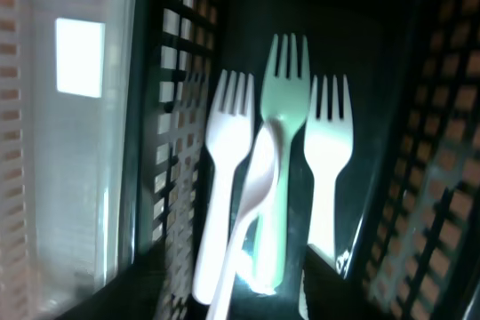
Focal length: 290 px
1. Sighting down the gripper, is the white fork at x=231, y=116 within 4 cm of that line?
Yes.
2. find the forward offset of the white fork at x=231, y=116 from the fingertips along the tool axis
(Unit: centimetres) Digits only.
9
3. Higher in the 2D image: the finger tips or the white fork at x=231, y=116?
The white fork at x=231, y=116.
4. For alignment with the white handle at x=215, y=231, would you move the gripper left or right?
left
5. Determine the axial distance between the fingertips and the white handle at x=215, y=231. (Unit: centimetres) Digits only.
7
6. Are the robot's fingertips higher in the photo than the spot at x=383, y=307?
Yes.
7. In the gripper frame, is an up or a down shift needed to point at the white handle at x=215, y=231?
down
